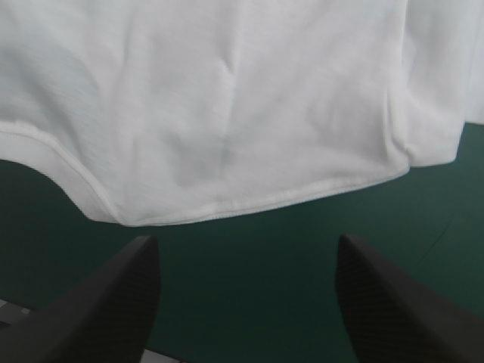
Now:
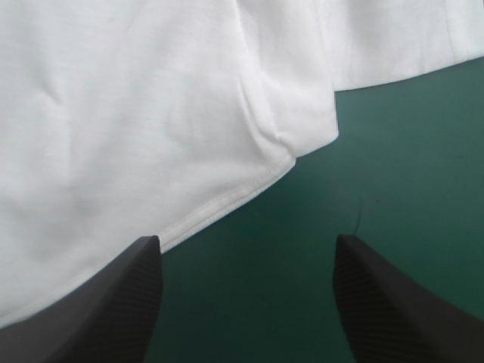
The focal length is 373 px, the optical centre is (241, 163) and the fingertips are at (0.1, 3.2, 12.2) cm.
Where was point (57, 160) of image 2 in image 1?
[219, 116]
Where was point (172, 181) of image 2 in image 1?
[299, 156]
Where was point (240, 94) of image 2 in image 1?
[385, 104]
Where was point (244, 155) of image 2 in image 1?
[369, 153]
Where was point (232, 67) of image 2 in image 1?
[383, 80]
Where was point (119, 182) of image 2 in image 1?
[259, 145]
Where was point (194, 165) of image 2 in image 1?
[322, 148]
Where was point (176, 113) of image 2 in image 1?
[322, 103]
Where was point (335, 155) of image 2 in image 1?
[440, 174]
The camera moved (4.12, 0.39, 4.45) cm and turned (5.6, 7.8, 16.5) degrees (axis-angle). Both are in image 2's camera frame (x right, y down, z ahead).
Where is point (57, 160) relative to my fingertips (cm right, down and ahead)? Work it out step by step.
Same point in image 1: (219, 116)
Lens distortion: small
Without the rotation = (219, 116) rotated by (-5.6, -7.8, -16.5) degrees = (161, 167)
Parallax in x = 161 - 57 = 104 px
Pixels from centre = 161 - 241 = -80 px
Depth = (focal length · move right - pixels from centre · move ahead) / parallax = (373 · 4.12 - (-80) · 4.45) / 104 = (1536.76 - (-356)) / 104 = 1892.76 / 104 = 18.2 cm
Right of the camera = (x - centre x) · depth / focal length = (57 - 241) · 18.2 / 373 = -9.0 cm
Down from the camera = (y - centre y) · depth / focal length = (160 - 163) · 18.2 / 373 = -0.1 cm
From the fingertips = (right, down, depth) - fingertips = (-9.0, -0.1, 18.2) - (0.1, 3.2, 12.2) = (-9.1, -3.3, 6.0) cm
Between the fingers? no
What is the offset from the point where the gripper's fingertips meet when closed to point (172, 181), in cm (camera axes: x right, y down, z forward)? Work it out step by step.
Same point in image 1: (299, 156)
Lens distortion: small
Without the rotation = (299, 156) rotated by (-5.6, -7.8, -16.5) degrees = (249, 183)
Parallax in x = 249 - 172 = 77 px
Pixels from centre = 249 - 241 = 8 px
Depth = (focal length · move right - pixels from centre · move ahead) / parallax = (373 · 4.12 - 8 · 4.45) / 77 = (1536.76 - 35.6) / 77 = 1501.16 / 77 = 19.5 cm
Right of the camera = (x - centre x) · depth / focal length = (172 - 241) · 19.5 / 373 = -3.6 cm
Down from the camera = (y - centre y) · depth / focal length = (181 - 163) · 19.5 / 373 = 0.9 cm
From the fingertips = (right, down, depth) - fingertips = (-3.6, 0.9, 19.5) - (0.1, 3.2, 12.2) = (-3.7, -2.3, 7.3) cm
Between the fingers? no
